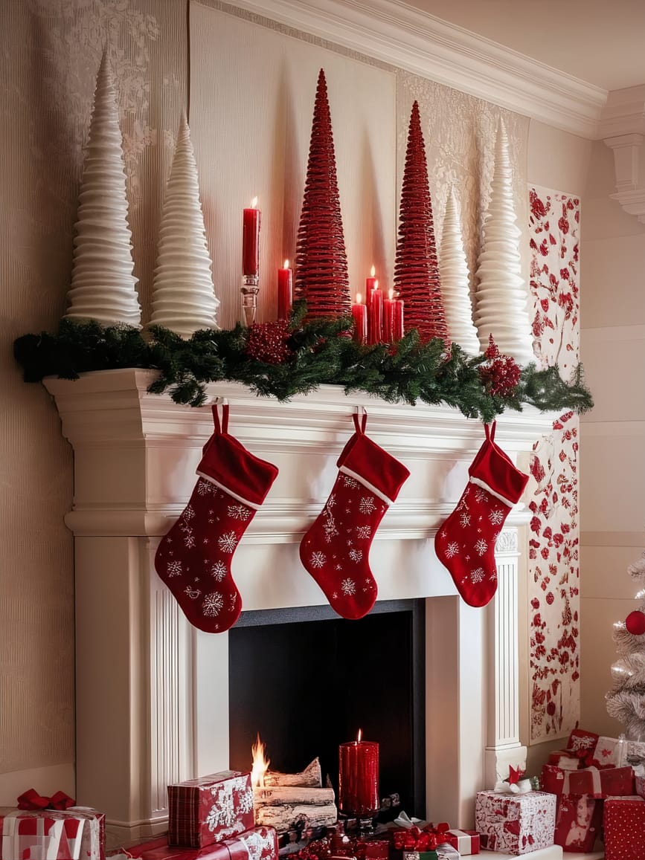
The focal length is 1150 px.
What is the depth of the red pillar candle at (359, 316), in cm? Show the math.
Edge pixels: (358, 293), (360, 344)
Real size ≈ 16.2 cm
Size in pixels = sqrt((360 - 358)^2 + (344 - 293)^2) = 51 px
Distance from the camera = focal length * real size / size in pixels = 1150 * 16.2 / 51 = 365.3 cm
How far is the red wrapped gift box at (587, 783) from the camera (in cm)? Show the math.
Edge pixels: (539, 780), (635, 783)
Real size ≈ 36.3 cm
Size in pixels = sqrt((635 - 539)^2 + (783 - 780)^2) = 96 px
Distance from the camera = focal length * real size / size in pixels = 1150 * 36.3 / 96 = 434.8 cm
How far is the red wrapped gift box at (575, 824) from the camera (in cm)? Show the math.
Edge pixels: (582, 795), (582, 853)
Real size ≈ 22.5 cm
Size in pixels = 853 - 795 = 58 px
Distance from the camera = focal length * real size / size in pixels = 1150 * 22.5 / 58 = 446.1 cm
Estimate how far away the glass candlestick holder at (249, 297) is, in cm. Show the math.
Edge pixels: (249, 275), (249, 327)
Real size ≈ 15.0 cm
Size in pixels = 327 - 275 = 52 px
Distance from the camera = focal length * real size / size in pixels = 1150 * 15.0 / 52 = 331.7 cm
